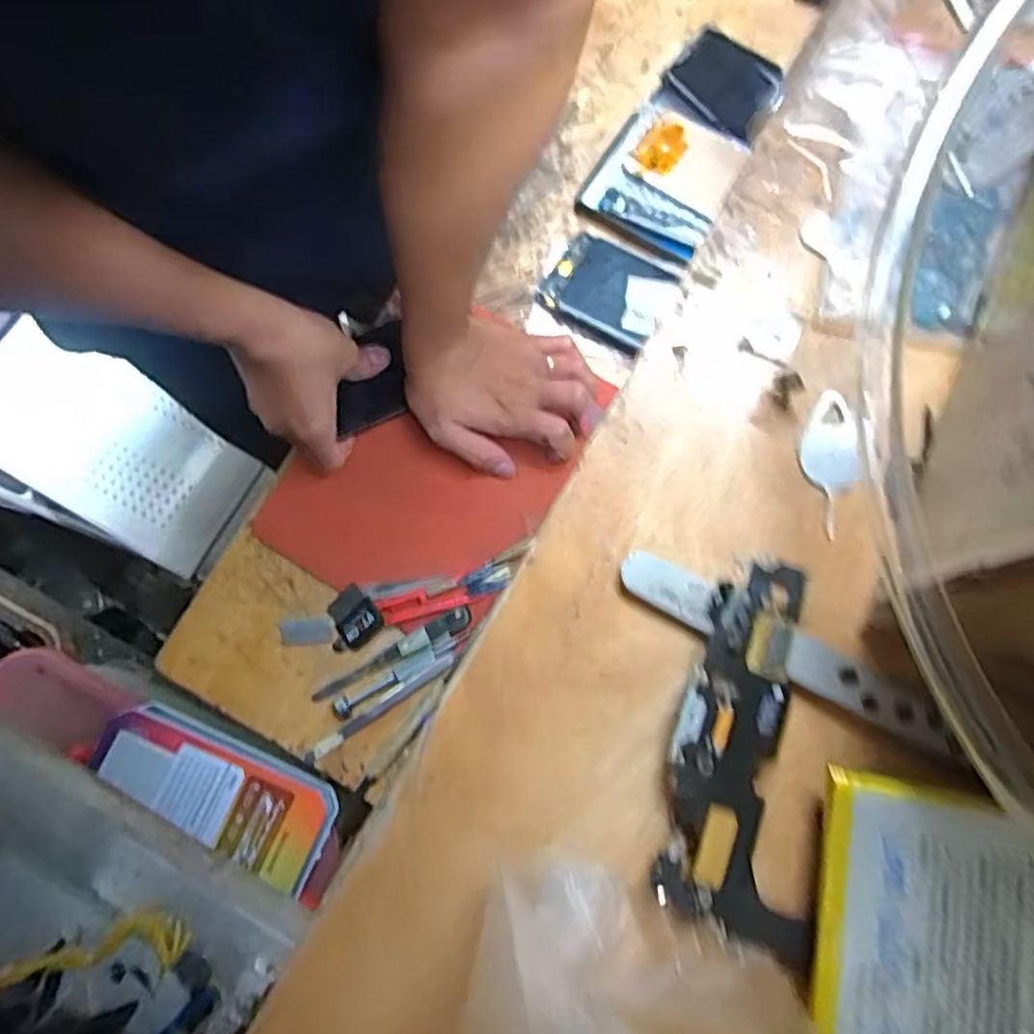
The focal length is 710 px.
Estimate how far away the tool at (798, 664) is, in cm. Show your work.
Edges: (620, 564), (956, 745)
Real span across the view ≈ 7.7 cm
Apparent span = sqrt((956 - 620)^2 + (745 - 564)^2) = 382 px
Depth = focal length * real span / apparent span = 710 * 7.7 / 382 = 14.3 cm
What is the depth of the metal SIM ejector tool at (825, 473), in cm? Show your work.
Edges: (819, 396), (834, 538)
Real span across the view ≈ 3.1 cm
Apparent span = sqrt((834 - 819)^2 + (538 - 396)^2) = 143 px
Depth = focal length * real span / apparent span = 710 * 3.1 / 143 = 15.4 cm
